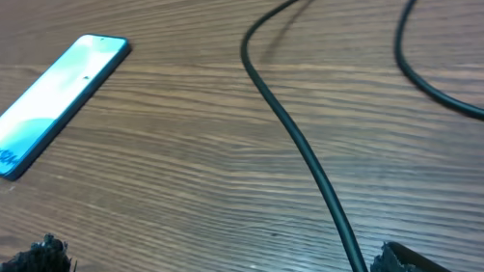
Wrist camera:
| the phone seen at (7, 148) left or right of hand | left |
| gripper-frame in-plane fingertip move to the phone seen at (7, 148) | left by 0.18 m; down by 0.04 m |
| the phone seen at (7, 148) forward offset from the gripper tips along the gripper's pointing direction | 0.15 m |
